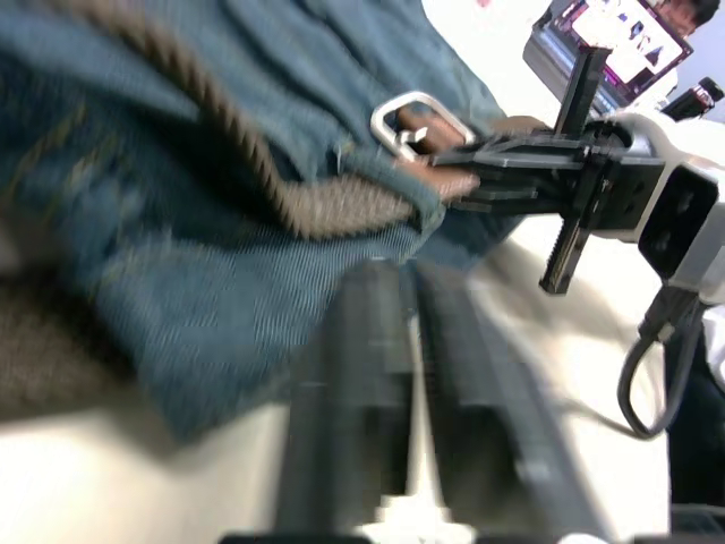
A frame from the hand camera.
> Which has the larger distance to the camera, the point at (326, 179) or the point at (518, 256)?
The point at (518, 256).
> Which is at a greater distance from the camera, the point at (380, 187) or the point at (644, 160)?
The point at (644, 160).
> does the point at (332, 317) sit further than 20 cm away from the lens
Nope.
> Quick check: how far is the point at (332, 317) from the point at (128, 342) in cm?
~5.2 cm.
